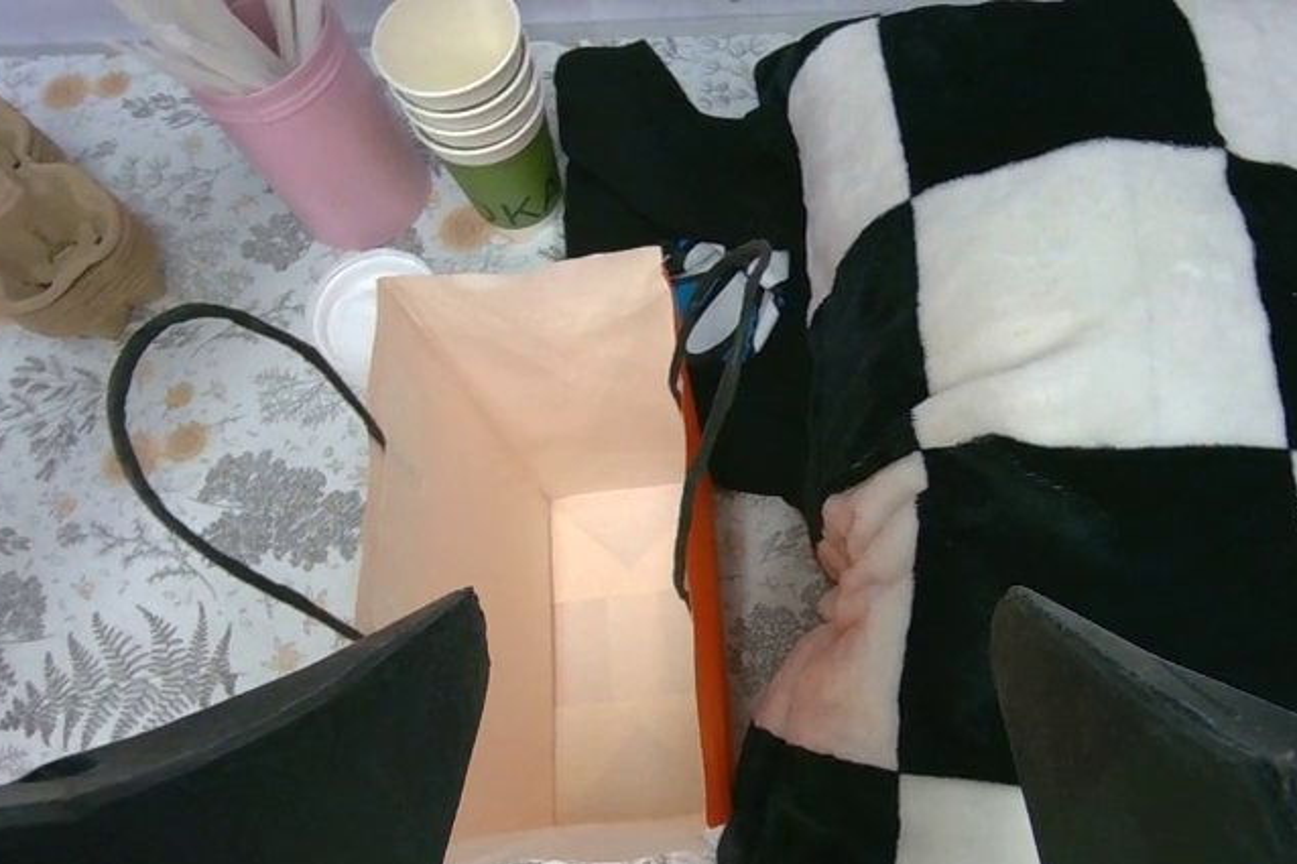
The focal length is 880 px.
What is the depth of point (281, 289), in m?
0.65
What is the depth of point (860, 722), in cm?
38.1
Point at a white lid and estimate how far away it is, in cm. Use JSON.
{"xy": [342, 303], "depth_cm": 59.7}
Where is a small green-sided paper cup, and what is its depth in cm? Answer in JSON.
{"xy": [503, 173], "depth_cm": 58.2}
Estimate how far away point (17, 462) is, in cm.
62.2
